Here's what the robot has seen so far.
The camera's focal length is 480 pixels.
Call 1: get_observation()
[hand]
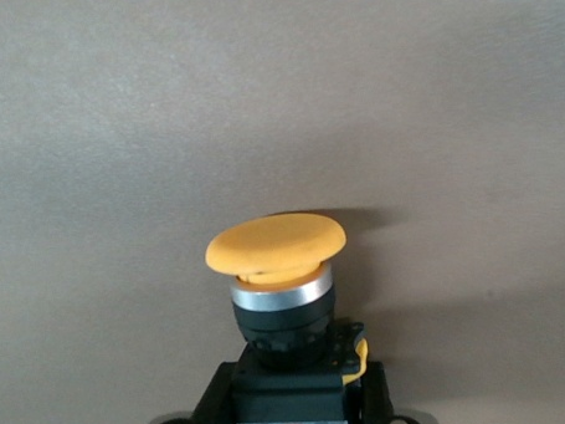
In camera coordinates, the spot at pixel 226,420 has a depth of 13.8 centimeters.
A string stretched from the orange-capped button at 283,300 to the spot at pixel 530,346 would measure 8.2 centimeters.
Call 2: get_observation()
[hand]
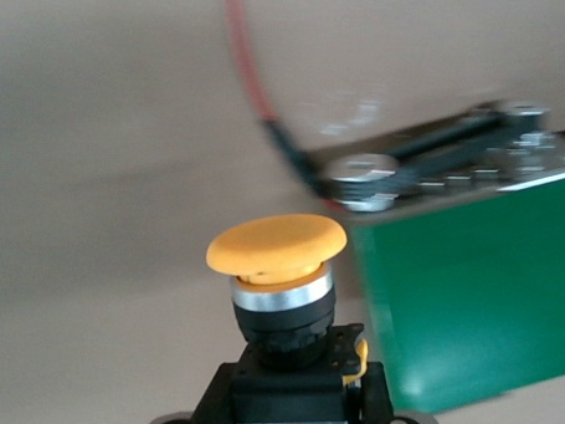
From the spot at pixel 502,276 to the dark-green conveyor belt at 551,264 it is 3.0 centimeters.
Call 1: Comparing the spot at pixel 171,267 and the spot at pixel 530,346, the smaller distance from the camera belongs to the spot at pixel 530,346.
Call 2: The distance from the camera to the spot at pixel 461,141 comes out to 24.8 centimeters.
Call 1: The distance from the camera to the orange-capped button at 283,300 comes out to 12.8 centimeters.
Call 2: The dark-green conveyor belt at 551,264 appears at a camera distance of 25.6 centimeters.
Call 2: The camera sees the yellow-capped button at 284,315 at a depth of 12.8 centimeters.
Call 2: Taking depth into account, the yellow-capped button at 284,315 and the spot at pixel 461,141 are 16.6 centimeters apart.
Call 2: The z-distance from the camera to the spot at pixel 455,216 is 23.8 centimeters.
